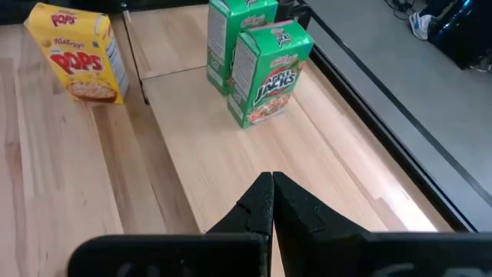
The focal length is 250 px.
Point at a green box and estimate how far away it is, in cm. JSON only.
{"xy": [274, 47], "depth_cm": 24.6}
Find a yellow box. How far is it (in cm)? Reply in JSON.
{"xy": [71, 31], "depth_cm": 27.8}
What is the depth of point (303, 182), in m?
0.315
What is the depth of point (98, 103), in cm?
37.3
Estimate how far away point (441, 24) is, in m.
2.447
